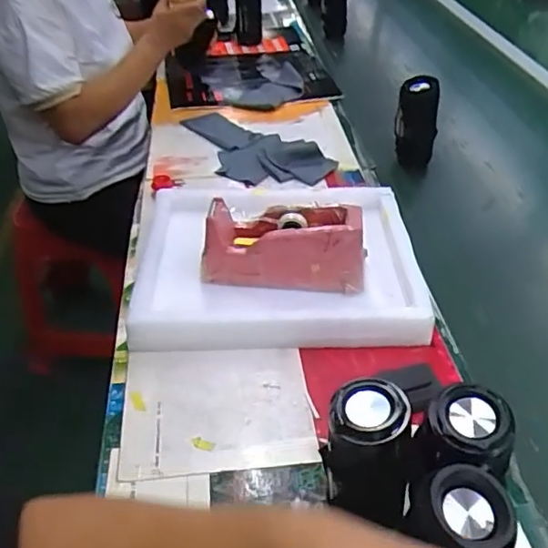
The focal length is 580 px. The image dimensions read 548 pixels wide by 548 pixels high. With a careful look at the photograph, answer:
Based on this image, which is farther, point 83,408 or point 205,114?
point 83,408

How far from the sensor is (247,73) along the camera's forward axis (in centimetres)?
136.9

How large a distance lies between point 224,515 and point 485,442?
0.657 ft

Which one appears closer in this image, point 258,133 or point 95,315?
point 258,133

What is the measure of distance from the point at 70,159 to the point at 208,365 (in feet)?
2.573

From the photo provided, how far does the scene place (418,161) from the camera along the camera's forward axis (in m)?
1.087

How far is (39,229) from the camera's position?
57.48 inches

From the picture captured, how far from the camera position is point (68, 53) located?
1098mm

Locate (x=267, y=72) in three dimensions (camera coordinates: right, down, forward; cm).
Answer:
(-1.6, -47.7, 136.2)

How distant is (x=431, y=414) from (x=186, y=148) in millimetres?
776

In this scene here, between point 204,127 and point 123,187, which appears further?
point 123,187

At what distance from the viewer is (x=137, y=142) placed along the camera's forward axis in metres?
1.348

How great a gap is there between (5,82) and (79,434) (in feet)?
2.757

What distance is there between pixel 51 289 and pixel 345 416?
1.720 metres

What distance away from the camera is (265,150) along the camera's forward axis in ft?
3.441

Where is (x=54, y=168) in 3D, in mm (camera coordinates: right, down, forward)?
(-459, -219, 1201)

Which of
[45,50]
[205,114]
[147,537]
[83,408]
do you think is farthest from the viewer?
[83,408]

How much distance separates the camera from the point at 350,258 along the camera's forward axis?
68.6cm

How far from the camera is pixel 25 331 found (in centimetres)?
155.6

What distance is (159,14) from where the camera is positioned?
1155 mm

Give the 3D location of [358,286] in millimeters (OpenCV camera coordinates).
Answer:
(104, 15, 713)

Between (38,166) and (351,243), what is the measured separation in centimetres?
82.0

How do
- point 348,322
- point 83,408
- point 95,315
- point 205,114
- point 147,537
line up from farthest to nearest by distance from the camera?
1. point 95,315
2. point 83,408
3. point 205,114
4. point 348,322
5. point 147,537
